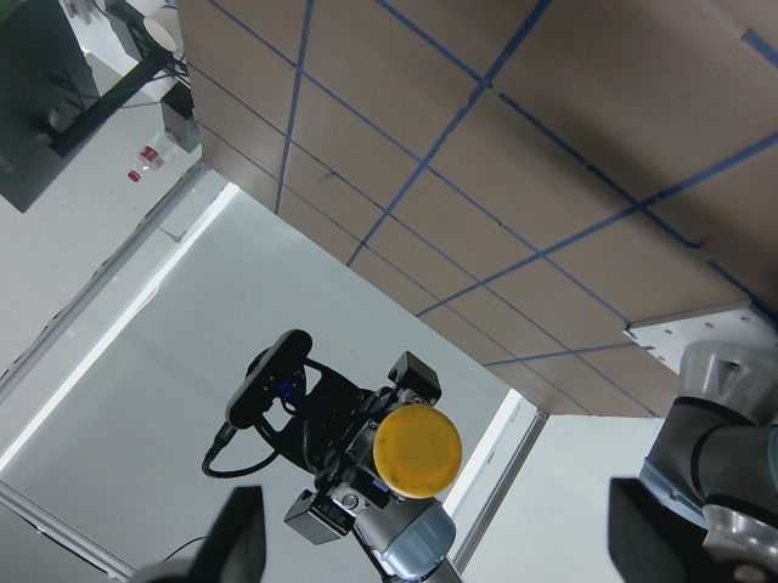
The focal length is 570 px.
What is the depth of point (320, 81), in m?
0.867
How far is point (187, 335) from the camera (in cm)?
240.3
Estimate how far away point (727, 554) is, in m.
0.617
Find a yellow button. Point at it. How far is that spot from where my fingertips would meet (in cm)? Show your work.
Where the fingertips would meet: pixel (433, 495), depth ≈ 16.0 cm
Yellow button: pixel (417, 446), depth ≈ 25.7 cm
Forward = object depth − fingertip depth = 25.7 − 16.0 = 9.7 cm
Right of the fingertips ≈ 0.0 cm
Down from the fingertips ≈ 1.3 cm
Straight-line distance = √(forward² + right² + down²) = √(9.7² + 0.0² + 1.3²) = 9.8 cm
